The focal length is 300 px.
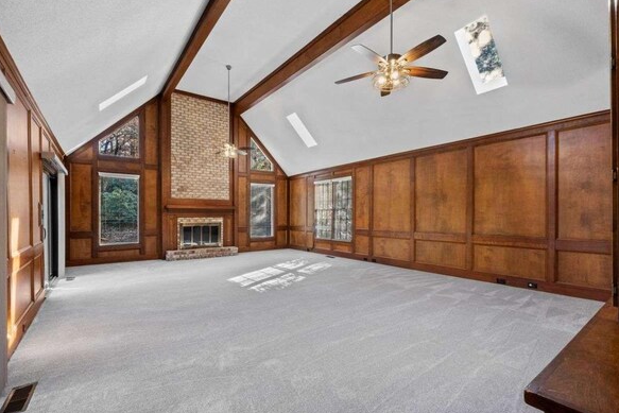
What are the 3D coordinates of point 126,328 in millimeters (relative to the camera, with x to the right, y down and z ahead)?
(-1948, 1300, 3085)

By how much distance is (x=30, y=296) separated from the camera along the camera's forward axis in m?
3.34

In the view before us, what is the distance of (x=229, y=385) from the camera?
209 centimetres

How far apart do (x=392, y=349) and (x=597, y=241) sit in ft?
12.7

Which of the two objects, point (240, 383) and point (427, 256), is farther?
point (427, 256)

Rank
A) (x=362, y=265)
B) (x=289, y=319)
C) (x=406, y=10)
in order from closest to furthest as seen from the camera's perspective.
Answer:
(x=289, y=319) → (x=406, y=10) → (x=362, y=265)

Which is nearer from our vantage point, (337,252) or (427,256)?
(427,256)

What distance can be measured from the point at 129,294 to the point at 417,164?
6.05m

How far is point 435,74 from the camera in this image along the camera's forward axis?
3.66 meters

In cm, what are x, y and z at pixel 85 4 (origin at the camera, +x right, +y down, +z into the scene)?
(-193, -173, 253)

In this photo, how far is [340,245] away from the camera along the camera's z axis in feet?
28.4

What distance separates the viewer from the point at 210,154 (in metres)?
8.60

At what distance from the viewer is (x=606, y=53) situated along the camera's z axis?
146 inches

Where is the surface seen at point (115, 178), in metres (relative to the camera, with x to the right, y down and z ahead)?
(-4.87, -0.69, 7.31)

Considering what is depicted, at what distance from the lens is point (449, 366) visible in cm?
243

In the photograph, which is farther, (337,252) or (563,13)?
(337,252)

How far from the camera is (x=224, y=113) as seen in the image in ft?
29.2

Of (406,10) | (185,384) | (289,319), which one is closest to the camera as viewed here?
(185,384)

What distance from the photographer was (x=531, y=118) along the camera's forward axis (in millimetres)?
4937

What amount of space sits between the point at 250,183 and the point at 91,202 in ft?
13.8

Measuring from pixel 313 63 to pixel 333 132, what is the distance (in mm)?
2126

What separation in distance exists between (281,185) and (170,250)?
13.7ft

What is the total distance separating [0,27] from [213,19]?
9.04 feet
